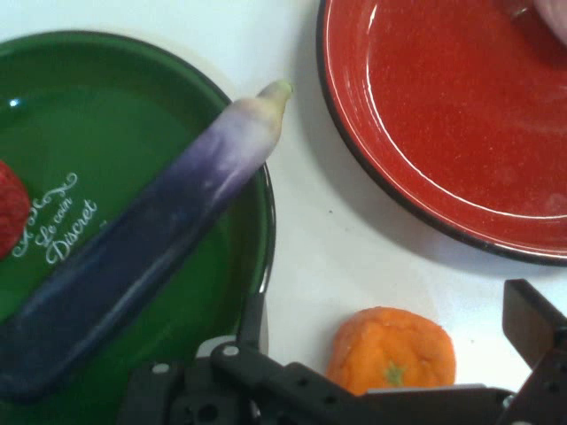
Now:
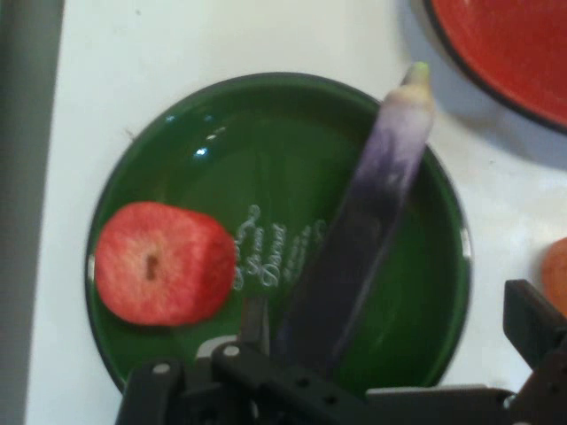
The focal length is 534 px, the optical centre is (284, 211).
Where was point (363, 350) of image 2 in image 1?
[124, 365]
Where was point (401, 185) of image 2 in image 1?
[214, 195]
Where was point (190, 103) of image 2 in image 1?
[40, 38]
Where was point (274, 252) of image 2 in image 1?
[71, 230]
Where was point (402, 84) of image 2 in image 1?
[259, 95]
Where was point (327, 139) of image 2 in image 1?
[177, 131]
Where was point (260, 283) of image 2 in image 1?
[44, 258]
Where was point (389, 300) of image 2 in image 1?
[173, 320]
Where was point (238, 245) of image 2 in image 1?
[37, 210]
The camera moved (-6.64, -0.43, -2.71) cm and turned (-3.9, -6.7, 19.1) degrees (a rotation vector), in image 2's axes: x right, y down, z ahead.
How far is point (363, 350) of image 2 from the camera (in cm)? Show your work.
Same point in image 1: (124, 365)
Lens distortion: small
Without the rotation = (124, 365) rotated by (3.9, 6.7, -19.1) degrees = (242, 356)
Disparity in x = 242 - 363 = -121 px
Pixels from centre = 242 - 284 = -42 px
Depth = (focal length * move right - pixels from centre * move ahead) / disparity = (534 * (-6.64) - (-42) * (-2.71)) / (-121) = (-3545.76 - 113.82) / (-121) = -3659.58 / (-121) = 30.2 cm
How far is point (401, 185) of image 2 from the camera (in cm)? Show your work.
Same point in image 1: (214, 195)
Lens distortion: small
Without the rotation = (214, 195) rotated by (3.9, 6.7, -19.1) degrees = (268, 173)
Disparity in x = 268 - 401 = -133 px
Pixels from centre = 268 - 284 = -16 px
Depth = (focal length * move right - pixels from centre * move ahead) / disparity = (534 * (-6.64) - (-16) * (-2.71)) / (-133) = (-3545.76 - 43.36) / (-133) = -3589.12 / (-133) = 27.0 cm
